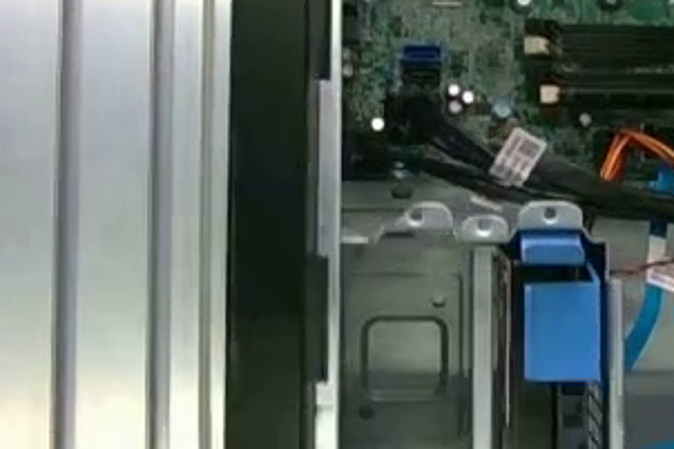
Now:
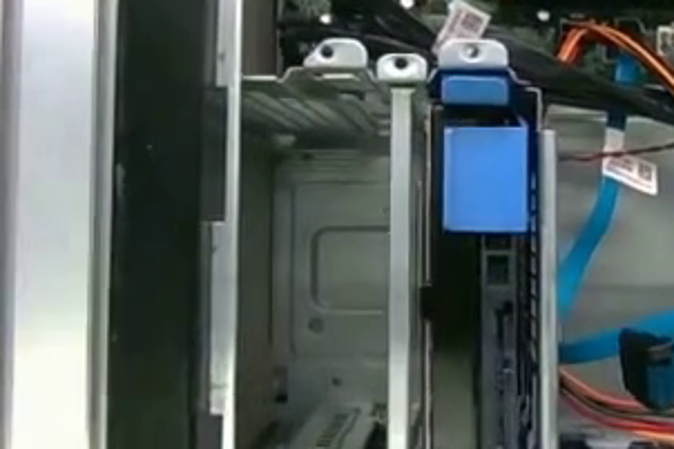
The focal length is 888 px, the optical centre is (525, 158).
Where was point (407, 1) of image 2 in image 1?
[455, 106]
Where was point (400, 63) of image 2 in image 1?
[483, 225]
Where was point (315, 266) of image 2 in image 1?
[365, 355]
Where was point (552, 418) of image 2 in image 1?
out of view
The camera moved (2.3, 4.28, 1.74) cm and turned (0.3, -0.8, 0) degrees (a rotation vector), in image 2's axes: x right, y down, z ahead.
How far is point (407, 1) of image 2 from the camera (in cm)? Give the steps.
Same point in image 1: (455, 106)
Lens distortion: small
Corrected for the turn = (455, 106) rotated by (-0.3, 0.8, 0) degrees = (467, 111)
Shift in y = 111 − 1 = 110 px
Pixels from centre = 111 − 158 = -47 px
Depth = (focal length × move down − pixels from centre × move ahead) / shift = (888 × 4.28 − (-47) × 1.74) / 110 = (3800.64 − (-81.78)) / 110 = 3882.42 / 110 = 35.3 cm
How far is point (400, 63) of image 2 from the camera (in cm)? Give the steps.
Same point in image 1: (483, 225)
Lens distortion: small
Corrected for the turn = (483, 225) rotated by (-0.3, 0.8, 0) degrees = (495, 230)
Shift in y = 230 − 63 = 167 px
Pixels from centre = 230 − 158 = 72 px
Depth = (focal length × move down − pixels from centre × move ahead) / shift = (888 × 4.28 − 72 × 1.74) / 167 = (3800.64 − 125.28) / 167 = 3675.36 / 167 = 22.0 cm
